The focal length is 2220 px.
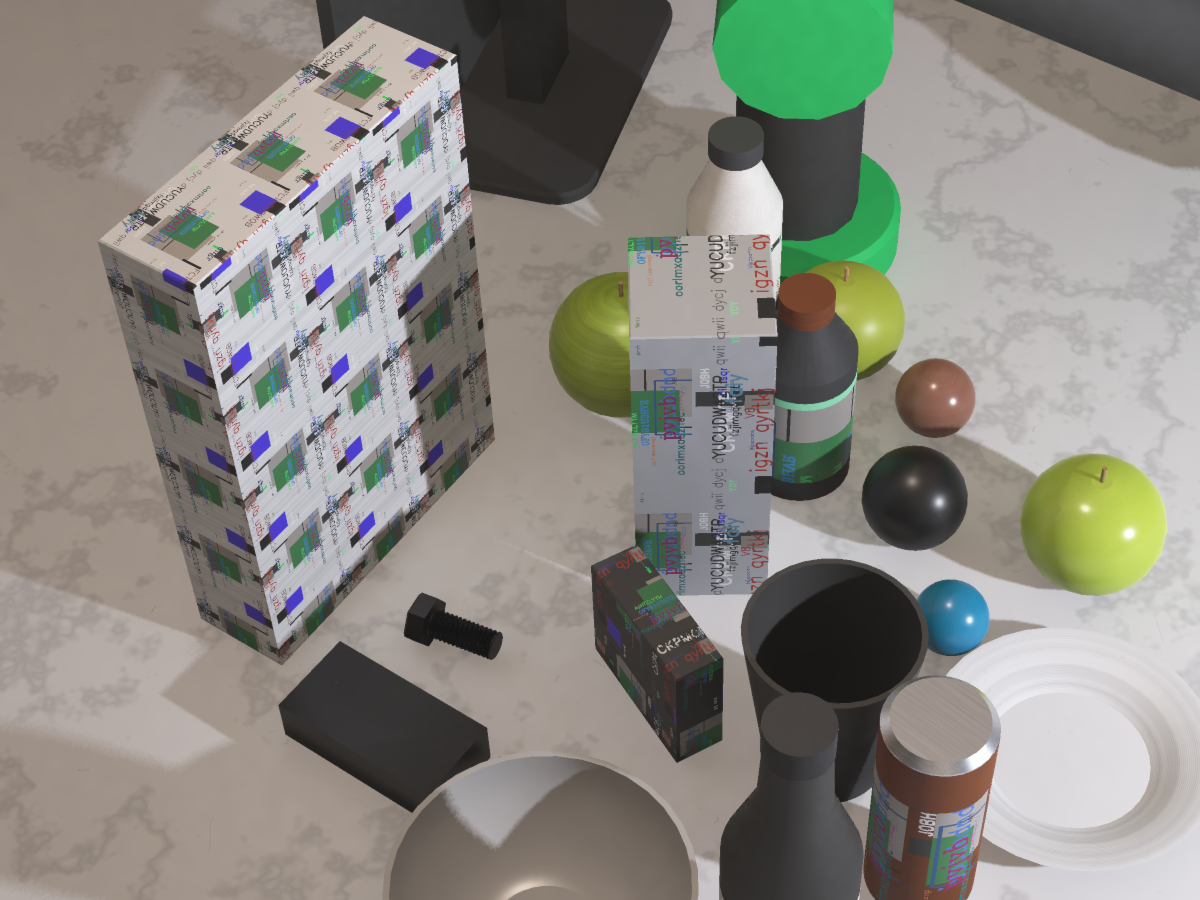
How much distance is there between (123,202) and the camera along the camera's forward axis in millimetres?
1417

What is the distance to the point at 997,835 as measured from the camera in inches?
42.19

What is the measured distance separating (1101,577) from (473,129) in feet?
1.72

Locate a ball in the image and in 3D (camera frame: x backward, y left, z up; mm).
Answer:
(914, 498), at (-1169, -166, -26)

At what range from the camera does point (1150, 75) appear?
1259mm

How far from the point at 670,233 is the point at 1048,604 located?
13.92 inches

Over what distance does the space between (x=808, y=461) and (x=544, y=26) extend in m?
0.38

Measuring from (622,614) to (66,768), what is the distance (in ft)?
0.97

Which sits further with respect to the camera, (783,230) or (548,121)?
(548,121)

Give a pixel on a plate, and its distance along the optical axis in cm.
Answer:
(1087,749), 111.7 cm

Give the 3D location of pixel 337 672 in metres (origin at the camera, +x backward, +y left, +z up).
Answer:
(-1.135, 0.134, -0.114)

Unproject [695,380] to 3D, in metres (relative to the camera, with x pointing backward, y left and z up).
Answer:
(-1.067, -0.046, 0.033)

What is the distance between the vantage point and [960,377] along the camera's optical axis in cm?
123.7

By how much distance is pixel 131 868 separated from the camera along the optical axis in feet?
3.59

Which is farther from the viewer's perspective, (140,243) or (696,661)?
(696,661)

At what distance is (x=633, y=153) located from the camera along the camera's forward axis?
1.43 meters

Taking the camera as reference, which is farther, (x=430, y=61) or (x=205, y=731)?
(x=205, y=731)

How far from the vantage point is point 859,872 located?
3.021ft

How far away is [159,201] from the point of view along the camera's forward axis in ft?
3.28
